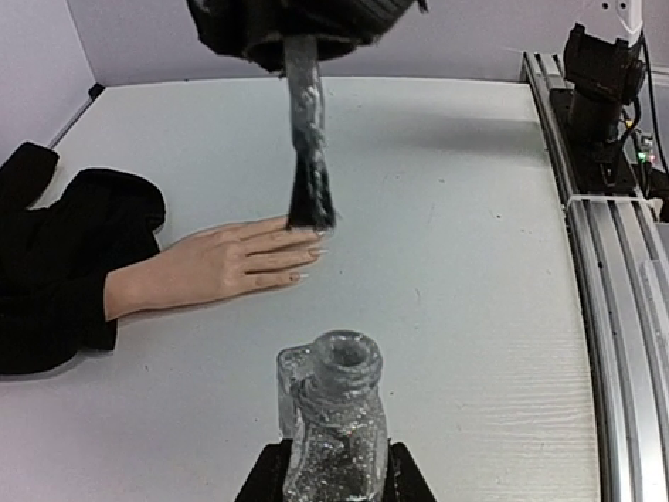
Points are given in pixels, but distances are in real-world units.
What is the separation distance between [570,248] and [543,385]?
5.90 inches

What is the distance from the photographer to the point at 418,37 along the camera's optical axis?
0.638 meters

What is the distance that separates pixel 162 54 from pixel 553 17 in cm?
62.3

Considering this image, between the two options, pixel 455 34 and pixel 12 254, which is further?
pixel 455 34

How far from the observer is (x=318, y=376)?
0.083 m

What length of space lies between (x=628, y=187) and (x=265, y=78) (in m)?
0.526

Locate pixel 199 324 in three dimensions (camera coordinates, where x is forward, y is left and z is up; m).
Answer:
(0.420, 0.121, -0.066)

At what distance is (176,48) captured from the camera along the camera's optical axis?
0.722 m

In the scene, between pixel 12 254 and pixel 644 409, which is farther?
pixel 12 254

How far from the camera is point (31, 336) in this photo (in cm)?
37.9

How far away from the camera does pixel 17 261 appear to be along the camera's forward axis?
42.2cm

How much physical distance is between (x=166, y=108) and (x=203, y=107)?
0.209 feet

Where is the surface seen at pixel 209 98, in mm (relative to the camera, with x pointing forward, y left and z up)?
(676, 187, 224)

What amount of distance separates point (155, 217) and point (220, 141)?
0.155 meters

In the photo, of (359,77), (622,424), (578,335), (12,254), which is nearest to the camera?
(622,424)

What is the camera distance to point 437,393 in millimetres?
355

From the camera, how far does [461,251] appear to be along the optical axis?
1.451 ft

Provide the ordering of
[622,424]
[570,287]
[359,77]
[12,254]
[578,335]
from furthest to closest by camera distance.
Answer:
[359,77], [12,254], [570,287], [578,335], [622,424]

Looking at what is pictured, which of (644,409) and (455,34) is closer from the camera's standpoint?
(644,409)

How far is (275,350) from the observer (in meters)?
0.395

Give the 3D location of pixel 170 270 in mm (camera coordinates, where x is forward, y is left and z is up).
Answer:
(419, 147, -18)

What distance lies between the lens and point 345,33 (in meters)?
0.057

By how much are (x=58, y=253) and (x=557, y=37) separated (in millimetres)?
697
